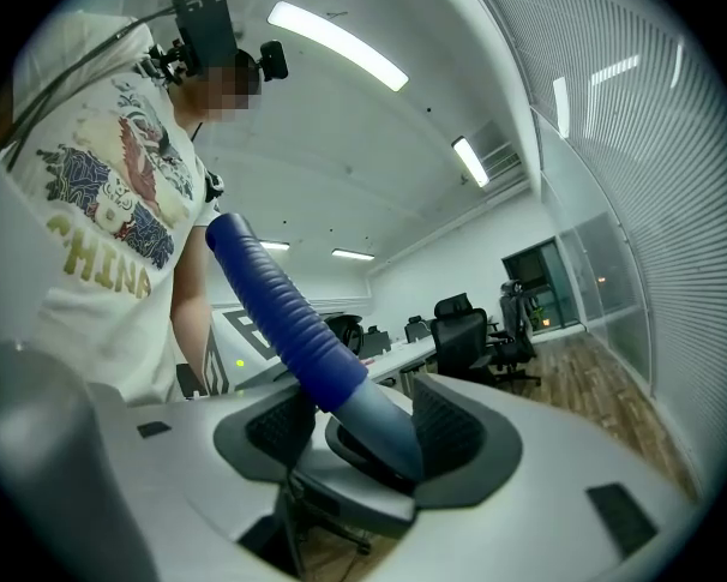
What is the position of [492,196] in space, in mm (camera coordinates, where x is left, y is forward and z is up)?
(-2654, 3011, 1940)

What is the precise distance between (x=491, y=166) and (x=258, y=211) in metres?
4.526

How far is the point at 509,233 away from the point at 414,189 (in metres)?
2.213

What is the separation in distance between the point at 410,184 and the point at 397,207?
0.641 meters

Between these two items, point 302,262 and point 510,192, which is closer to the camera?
point 510,192

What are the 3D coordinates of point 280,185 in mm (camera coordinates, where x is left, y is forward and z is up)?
(1405, 2636, 1777)

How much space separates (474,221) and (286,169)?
3939mm

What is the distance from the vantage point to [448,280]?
4.146 meters

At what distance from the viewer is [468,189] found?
349.8cm

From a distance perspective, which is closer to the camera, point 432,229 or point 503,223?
point 503,223

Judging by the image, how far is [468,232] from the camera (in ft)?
12.209

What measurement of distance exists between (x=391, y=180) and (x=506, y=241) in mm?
2696

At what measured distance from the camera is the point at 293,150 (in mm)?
2143

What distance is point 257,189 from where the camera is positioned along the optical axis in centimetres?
254.7

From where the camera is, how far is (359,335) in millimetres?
730

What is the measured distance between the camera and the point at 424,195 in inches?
141.85

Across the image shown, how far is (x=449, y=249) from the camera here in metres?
4.083

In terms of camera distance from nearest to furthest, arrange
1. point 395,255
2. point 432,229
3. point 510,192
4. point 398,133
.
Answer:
point 398,133 → point 510,192 → point 432,229 → point 395,255

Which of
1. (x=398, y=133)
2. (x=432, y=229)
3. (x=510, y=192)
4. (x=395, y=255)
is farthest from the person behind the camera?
(x=395, y=255)

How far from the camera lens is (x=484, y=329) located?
1248 millimetres

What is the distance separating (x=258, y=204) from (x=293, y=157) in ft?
3.729

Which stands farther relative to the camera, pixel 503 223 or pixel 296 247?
pixel 296 247

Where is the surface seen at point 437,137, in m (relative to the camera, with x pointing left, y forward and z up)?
(-1.217, 2.319, 2.519)
